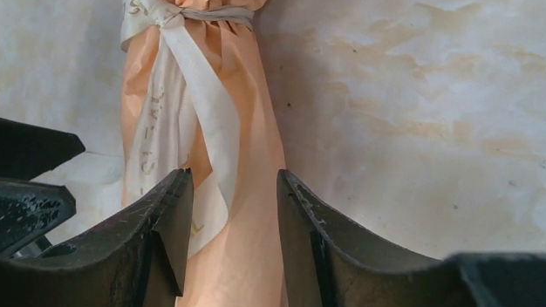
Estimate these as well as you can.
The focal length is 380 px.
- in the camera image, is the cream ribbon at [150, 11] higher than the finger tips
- Yes
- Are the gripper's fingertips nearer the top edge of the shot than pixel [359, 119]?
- No
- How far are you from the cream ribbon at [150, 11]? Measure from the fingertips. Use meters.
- About 0.090 metres
